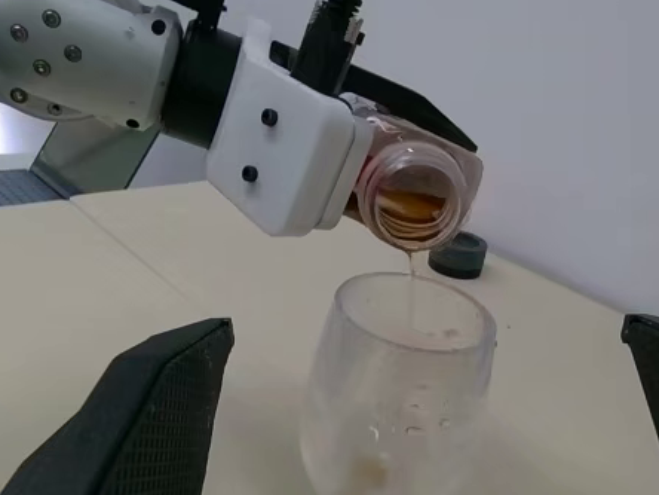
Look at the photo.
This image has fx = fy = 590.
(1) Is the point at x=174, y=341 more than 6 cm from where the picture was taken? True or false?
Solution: true
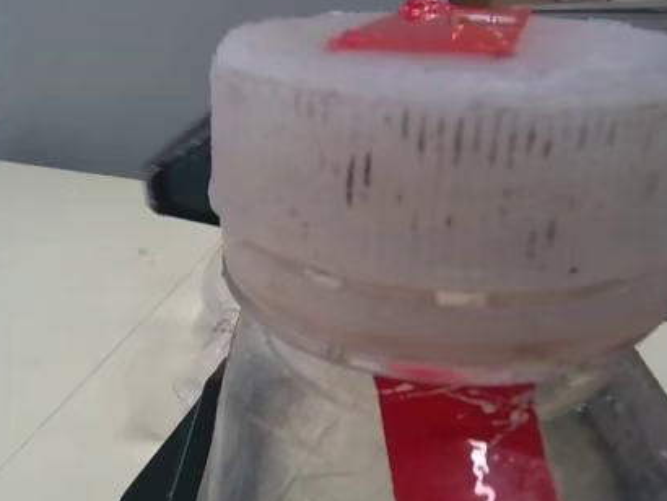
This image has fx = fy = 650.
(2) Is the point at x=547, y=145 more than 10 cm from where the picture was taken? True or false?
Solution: false
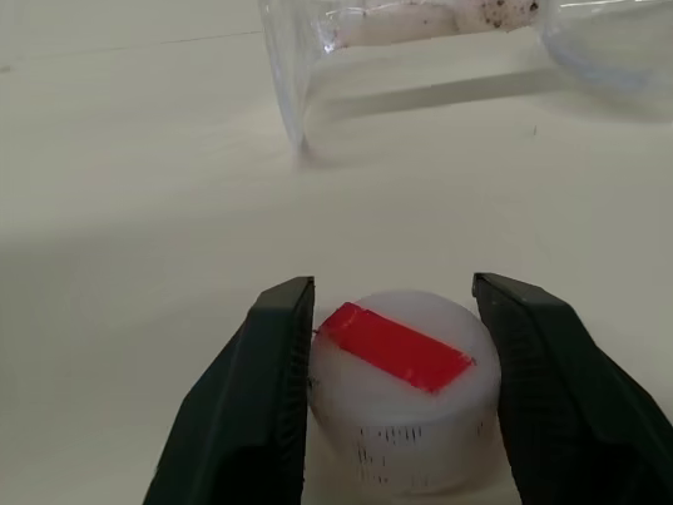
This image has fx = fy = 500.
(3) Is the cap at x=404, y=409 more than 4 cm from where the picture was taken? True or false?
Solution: true
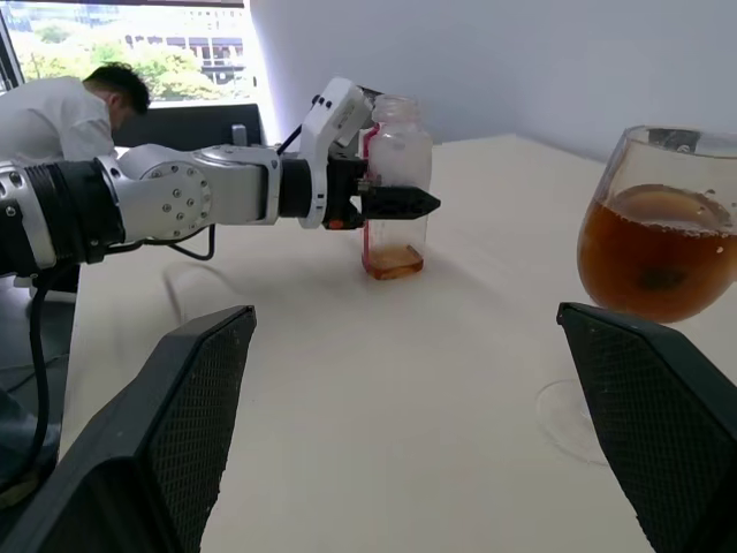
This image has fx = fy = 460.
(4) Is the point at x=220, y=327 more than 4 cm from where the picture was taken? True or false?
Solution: true
